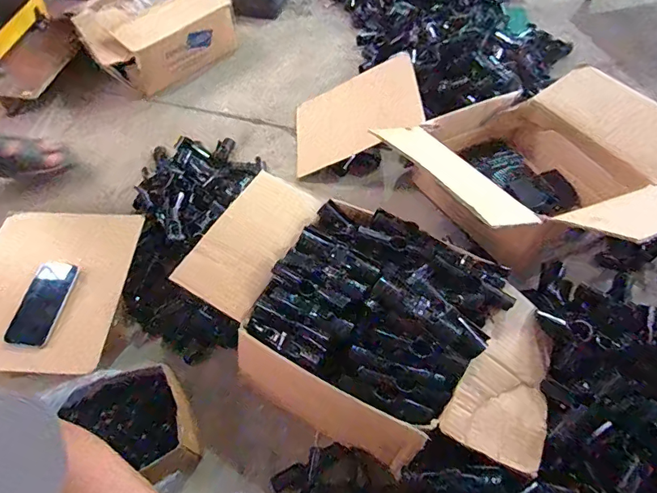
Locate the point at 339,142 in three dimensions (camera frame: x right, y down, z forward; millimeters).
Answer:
(24, -236, 1005)

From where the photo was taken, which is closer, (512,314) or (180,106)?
(512,314)

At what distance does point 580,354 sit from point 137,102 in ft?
3.73

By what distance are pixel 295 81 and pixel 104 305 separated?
0.80 meters

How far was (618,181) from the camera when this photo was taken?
90.0 cm

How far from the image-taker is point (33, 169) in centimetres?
97.2

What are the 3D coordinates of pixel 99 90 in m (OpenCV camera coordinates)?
(-0.612, -0.416, 1.166)

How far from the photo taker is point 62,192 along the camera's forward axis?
0.99 m

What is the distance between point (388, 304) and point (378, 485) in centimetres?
25.8

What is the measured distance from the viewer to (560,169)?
97.0 centimetres

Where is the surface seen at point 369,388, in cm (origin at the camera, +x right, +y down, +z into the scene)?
(5.5, 19.1, 59.1)

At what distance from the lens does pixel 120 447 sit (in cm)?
63.9

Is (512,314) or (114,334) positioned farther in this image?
(114,334)

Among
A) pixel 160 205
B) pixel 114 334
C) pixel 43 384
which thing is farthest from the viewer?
pixel 160 205

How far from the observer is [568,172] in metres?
0.96

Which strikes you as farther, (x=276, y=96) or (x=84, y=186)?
(x=276, y=96)

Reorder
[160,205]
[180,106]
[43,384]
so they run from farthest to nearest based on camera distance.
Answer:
1. [180,106]
2. [160,205]
3. [43,384]

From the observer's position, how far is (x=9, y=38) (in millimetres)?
1148

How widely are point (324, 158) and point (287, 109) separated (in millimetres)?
243

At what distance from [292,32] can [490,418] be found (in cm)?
122.8

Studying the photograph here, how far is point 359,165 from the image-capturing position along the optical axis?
3.367 feet

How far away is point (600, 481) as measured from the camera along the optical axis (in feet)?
1.84

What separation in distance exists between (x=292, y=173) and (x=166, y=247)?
1.132 ft
